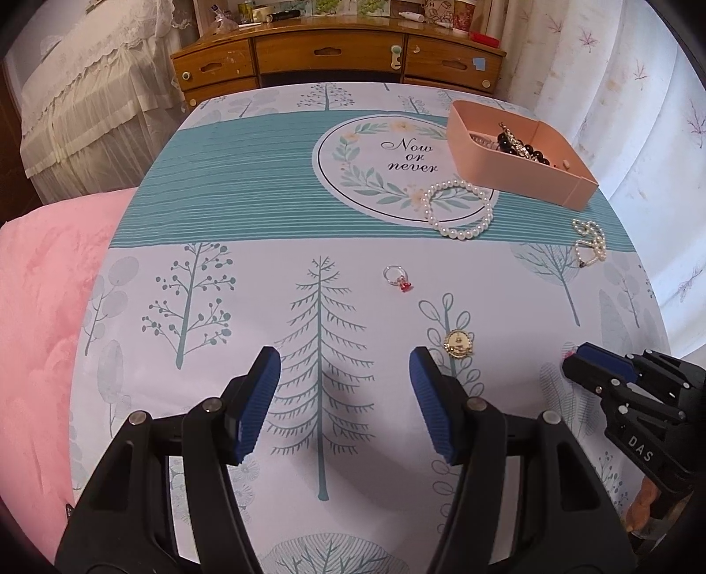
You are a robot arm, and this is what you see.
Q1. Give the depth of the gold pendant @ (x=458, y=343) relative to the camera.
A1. Approximately 16.3 centimeters.

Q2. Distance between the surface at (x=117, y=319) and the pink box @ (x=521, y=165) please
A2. My estimate is 40.0 centimeters.

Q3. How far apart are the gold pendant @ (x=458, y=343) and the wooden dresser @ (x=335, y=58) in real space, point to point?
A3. I get 92.3 centimeters.

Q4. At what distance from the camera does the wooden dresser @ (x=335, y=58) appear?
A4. I'd say 67.2 centimeters.

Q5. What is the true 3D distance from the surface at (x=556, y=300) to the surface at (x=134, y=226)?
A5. Estimated: 41.7 centimeters.

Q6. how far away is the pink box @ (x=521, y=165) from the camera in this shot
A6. It's 20.9 centimeters away.

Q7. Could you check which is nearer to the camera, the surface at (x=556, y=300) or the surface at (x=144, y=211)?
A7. The surface at (x=556, y=300) is nearer.

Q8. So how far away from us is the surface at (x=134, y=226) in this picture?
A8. Depth: 22.4 centimeters.

